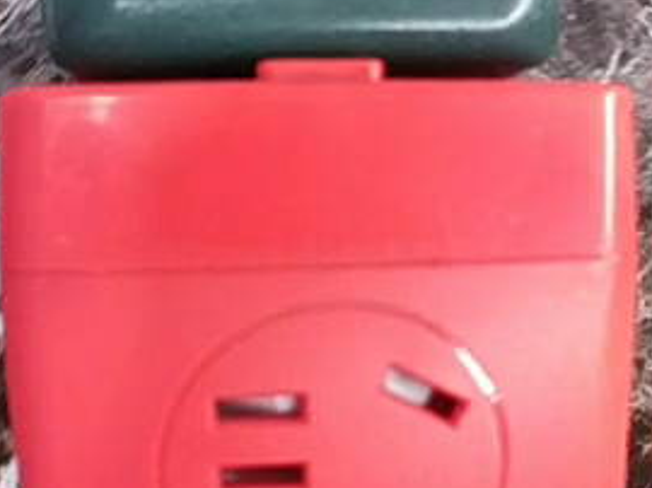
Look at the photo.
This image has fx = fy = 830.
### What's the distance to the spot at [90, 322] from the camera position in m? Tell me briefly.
The spot at [90, 322] sits about 0.068 m away.

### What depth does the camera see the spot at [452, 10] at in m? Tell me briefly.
Roughly 0.079 m from the viewpoint.

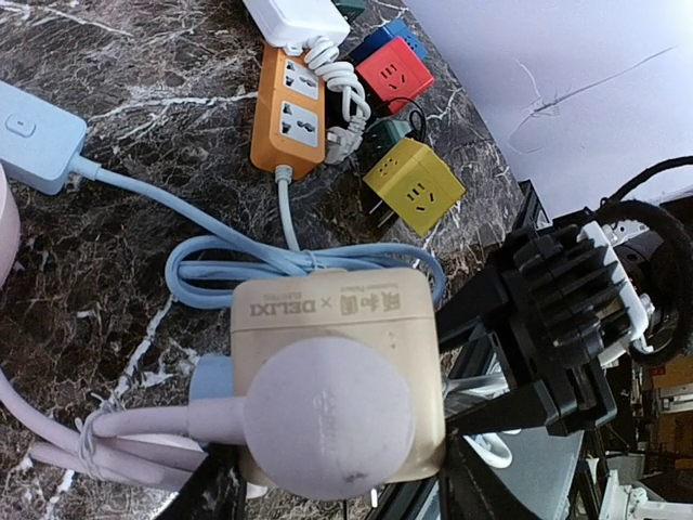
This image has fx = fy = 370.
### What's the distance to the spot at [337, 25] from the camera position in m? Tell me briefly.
The spot at [337, 25] sits about 0.285 m away.

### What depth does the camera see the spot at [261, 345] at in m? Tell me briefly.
Roughly 0.094 m from the viewpoint.

